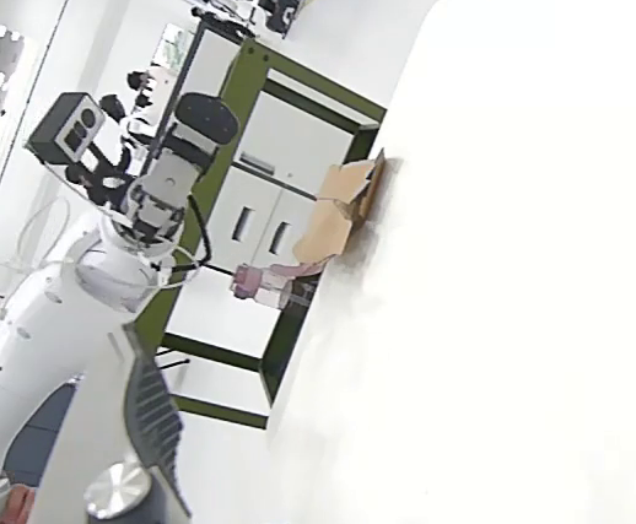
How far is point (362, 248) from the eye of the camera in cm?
69.6

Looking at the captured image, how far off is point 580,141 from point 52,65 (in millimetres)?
7179

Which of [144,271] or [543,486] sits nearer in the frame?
[543,486]

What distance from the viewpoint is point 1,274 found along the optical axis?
258.08 inches

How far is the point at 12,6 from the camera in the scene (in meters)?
6.734

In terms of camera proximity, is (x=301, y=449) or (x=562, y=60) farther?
(x=301, y=449)

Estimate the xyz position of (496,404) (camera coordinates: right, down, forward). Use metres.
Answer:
(0.111, 0.092, 0.359)

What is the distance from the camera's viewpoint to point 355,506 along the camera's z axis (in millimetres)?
503

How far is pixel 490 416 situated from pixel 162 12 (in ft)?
22.606

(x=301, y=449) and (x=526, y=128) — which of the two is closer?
(x=526, y=128)

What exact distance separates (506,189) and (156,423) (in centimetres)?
37.5

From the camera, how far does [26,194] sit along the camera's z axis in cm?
660.2

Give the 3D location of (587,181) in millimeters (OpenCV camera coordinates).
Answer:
(164, -52, 340)

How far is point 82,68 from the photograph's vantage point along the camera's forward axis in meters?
6.662

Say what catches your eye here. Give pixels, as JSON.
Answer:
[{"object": "green-framed stand", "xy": [281, 87]}]

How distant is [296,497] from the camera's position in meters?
0.639

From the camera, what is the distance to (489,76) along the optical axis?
0.526 m

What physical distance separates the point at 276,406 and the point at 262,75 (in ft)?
1.816
